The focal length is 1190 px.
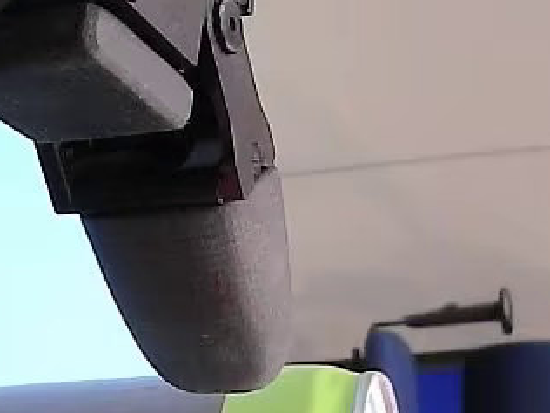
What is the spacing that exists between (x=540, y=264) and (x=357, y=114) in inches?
21.09

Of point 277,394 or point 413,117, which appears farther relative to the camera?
point 413,117

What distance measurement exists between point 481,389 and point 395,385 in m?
0.335

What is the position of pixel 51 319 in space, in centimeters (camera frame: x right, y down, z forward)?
(-8.1, 4.1, 42.0)

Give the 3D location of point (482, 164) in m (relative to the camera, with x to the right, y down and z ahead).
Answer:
(0.465, -0.101, 2.552)

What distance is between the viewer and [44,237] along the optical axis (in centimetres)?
42.3

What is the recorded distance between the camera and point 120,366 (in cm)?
48.6

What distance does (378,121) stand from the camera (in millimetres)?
2566

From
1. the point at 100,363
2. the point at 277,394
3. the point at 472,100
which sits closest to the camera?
the point at 277,394

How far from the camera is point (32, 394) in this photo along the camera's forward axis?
0.223 metres

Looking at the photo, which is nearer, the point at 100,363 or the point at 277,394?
the point at 277,394

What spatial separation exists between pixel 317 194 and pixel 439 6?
1.726ft

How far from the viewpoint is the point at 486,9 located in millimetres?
2430

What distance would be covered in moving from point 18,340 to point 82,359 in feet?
0.189

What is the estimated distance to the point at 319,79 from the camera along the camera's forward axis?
2559mm

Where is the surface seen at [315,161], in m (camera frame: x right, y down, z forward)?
(0.092, -0.102, 2.622)

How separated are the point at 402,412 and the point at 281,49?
835 millimetres

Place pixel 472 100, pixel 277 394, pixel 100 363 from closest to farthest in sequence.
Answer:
pixel 277 394 < pixel 100 363 < pixel 472 100

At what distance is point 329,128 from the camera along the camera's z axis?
259.1 centimetres

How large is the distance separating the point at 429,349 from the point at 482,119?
1.882ft

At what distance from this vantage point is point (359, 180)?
261.9cm

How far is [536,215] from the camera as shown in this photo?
2.566 meters
